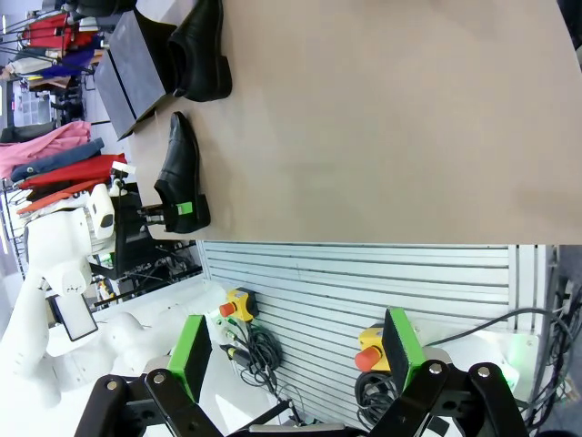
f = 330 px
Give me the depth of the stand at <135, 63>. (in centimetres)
65.3
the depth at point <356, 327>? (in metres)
0.678
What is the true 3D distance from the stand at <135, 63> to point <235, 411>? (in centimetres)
122.9
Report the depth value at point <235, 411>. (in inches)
45.1
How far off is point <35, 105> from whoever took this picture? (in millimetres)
3715
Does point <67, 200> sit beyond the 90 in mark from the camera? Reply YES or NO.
NO
